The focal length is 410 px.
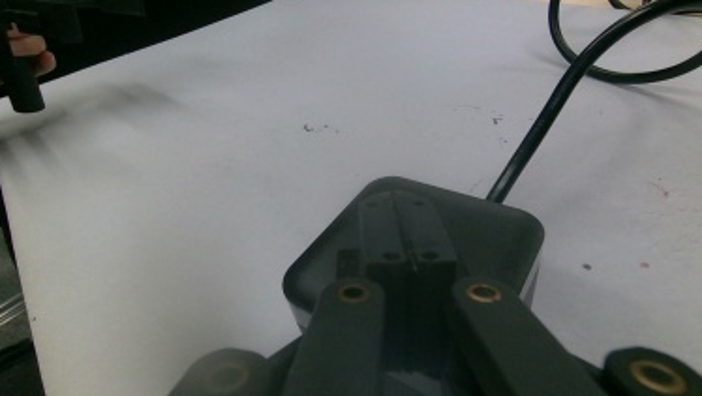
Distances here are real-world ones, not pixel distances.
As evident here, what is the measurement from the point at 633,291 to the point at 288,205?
0.555 feet

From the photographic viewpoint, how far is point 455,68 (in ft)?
1.095

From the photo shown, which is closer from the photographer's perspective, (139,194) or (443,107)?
(139,194)

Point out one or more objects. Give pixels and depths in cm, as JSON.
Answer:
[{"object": "box", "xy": [419, 250], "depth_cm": 8.1}]

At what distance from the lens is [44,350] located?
0.610 feet

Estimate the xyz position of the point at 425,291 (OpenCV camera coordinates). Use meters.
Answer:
(0.014, 0.018, 0.077)

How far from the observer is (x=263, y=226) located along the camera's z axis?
225 mm

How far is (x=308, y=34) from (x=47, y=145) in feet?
0.905

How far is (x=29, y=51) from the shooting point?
34.2 centimetres

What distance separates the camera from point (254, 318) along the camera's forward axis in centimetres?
17.9

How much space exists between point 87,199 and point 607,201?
31.2 cm

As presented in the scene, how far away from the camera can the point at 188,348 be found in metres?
0.174

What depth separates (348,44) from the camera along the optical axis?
416 millimetres

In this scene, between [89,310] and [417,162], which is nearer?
[89,310]

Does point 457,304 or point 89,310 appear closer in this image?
point 457,304

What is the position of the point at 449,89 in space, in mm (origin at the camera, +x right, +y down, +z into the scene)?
(75, -83, 309)

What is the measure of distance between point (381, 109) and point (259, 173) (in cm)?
10.2

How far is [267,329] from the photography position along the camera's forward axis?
17.4 centimetres
